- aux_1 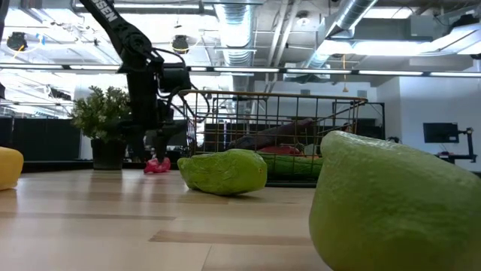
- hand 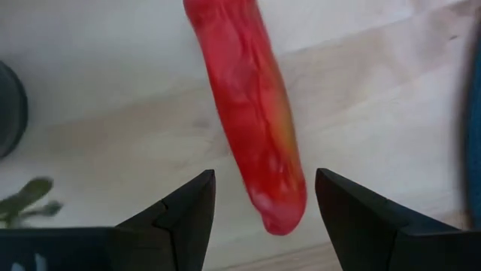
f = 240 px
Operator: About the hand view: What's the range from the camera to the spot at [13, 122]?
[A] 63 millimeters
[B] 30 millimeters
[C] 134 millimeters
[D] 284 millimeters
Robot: C
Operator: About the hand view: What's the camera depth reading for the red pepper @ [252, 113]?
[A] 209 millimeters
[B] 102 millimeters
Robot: B
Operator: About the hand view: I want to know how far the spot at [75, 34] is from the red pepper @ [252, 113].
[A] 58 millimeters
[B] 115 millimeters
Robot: B
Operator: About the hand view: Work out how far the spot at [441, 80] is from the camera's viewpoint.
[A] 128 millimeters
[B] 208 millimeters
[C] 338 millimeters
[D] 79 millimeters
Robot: A
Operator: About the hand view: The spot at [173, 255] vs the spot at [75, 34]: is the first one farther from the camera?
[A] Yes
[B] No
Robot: B
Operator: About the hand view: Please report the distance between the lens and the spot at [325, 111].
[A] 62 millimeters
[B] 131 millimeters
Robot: B
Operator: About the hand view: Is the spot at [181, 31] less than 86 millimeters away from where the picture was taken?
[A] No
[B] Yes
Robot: A
